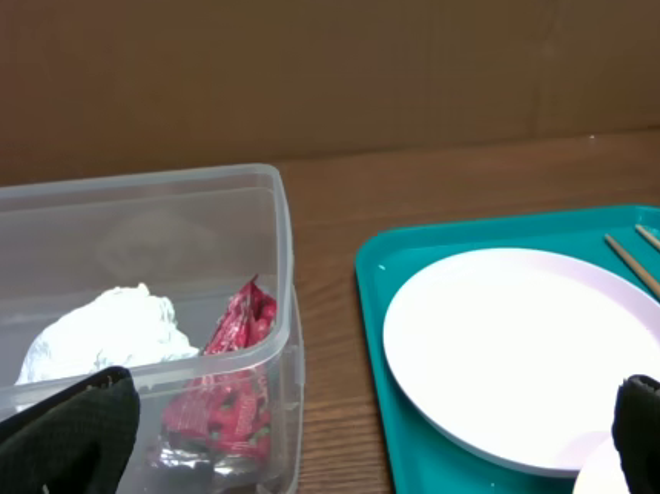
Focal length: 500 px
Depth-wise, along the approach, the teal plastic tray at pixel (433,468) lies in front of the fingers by 0.103 metres.
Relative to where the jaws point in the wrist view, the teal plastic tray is 0.156 metres down.
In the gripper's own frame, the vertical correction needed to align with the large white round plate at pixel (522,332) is 0.144 metres down.
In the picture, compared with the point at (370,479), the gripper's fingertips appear higher.
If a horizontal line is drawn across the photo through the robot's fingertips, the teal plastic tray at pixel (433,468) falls below it.
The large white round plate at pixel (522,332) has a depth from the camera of 0.336 metres.
